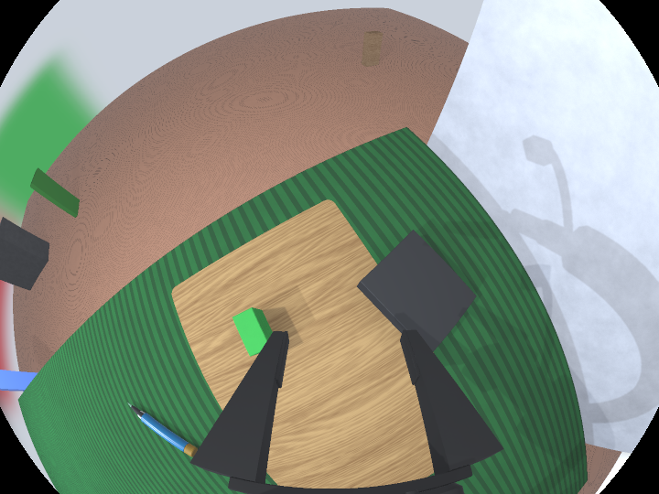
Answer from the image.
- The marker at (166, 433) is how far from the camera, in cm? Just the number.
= 18.7
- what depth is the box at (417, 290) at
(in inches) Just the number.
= 9.4
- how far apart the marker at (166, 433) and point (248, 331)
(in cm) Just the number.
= 23.3
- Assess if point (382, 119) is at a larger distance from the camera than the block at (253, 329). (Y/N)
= Y
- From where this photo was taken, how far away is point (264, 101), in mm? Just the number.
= 1505
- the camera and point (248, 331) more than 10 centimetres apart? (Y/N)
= Y
